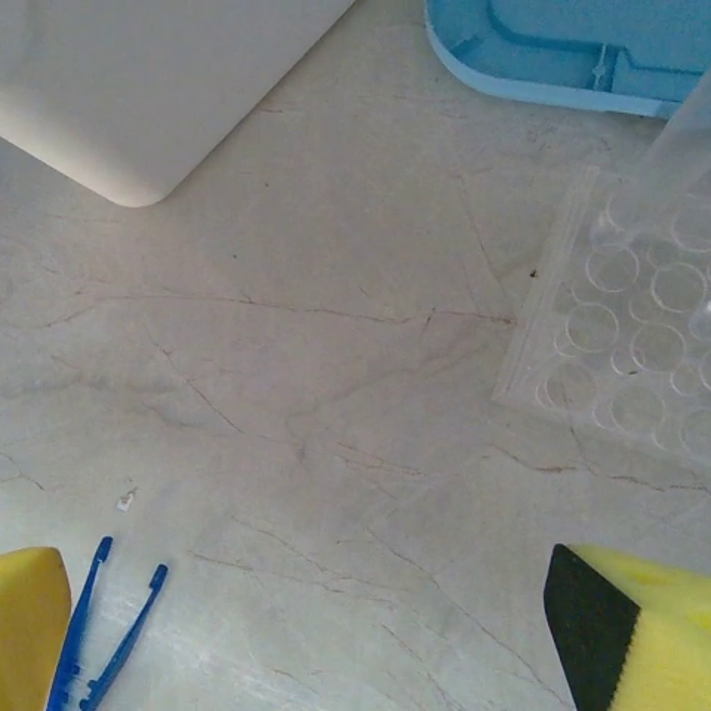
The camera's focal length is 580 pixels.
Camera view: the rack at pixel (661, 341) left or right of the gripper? right
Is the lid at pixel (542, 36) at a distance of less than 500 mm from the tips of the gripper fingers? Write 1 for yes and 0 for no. 1
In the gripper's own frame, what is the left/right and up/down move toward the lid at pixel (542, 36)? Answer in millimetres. right: 88 and up: 85
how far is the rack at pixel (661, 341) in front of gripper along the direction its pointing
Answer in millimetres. 105
